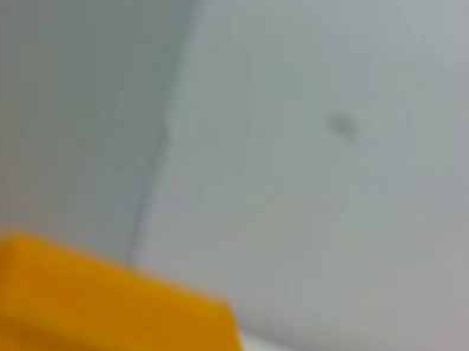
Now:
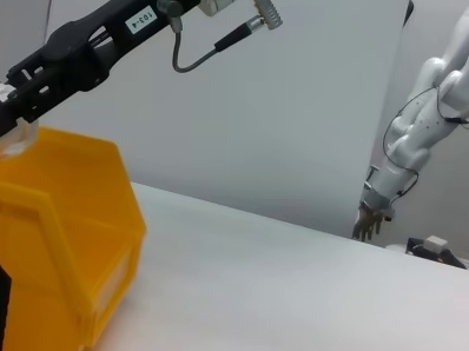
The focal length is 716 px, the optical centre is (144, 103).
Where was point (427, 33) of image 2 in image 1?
out of view
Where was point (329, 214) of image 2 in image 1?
out of view
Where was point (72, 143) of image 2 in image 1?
[188, 303]
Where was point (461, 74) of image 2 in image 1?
out of view
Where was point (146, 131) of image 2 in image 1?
[252, 282]
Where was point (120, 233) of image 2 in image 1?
out of view
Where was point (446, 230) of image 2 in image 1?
out of view
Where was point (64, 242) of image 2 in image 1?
out of view
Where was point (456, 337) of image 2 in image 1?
out of view
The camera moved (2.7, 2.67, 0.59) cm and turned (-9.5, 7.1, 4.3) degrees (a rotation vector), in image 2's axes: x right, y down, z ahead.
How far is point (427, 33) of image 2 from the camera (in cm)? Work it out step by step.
Same point in image 1: out of view, so can't triangulate
Estimated depth ≈ 244.4 cm
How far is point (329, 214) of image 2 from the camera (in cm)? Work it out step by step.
Same point in image 1: out of view, so can't triangulate
Estimated depth ≈ 82.6 cm
